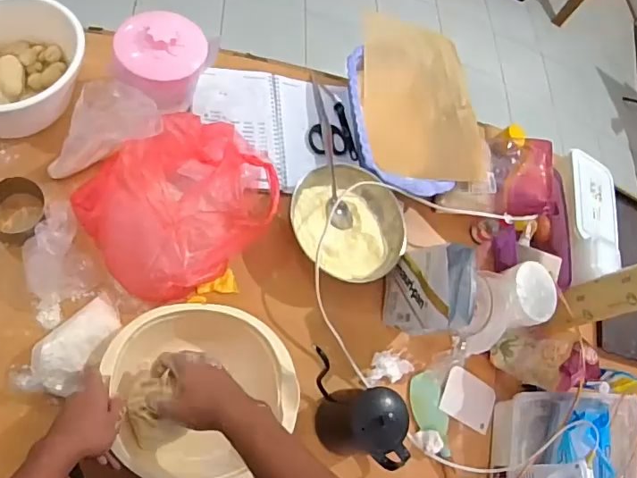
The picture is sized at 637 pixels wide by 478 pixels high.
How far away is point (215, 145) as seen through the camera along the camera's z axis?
2.435 feet

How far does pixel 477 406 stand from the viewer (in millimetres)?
821

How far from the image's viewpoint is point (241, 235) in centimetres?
70.2

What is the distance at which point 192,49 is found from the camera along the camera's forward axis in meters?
0.677

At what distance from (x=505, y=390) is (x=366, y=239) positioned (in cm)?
34.6

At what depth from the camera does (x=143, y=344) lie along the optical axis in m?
0.662

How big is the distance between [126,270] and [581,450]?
28.31 inches

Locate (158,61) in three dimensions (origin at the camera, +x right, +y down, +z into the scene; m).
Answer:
(-0.187, -0.228, 0.649)

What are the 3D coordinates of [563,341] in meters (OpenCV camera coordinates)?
(0.377, 0.132, 0.762)

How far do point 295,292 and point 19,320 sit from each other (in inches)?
14.79

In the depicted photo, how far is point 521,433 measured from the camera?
76.9cm

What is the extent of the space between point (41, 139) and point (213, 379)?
43.7cm

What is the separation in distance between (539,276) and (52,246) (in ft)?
2.203

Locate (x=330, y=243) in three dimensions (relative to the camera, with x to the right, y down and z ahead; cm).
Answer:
(1.7, 0.5, 77.8)

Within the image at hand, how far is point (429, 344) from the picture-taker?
33.16 inches

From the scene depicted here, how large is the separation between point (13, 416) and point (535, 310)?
2.402ft

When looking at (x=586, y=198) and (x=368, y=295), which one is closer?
(x=368, y=295)

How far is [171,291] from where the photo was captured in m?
0.677

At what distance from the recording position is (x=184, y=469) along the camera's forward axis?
586mm
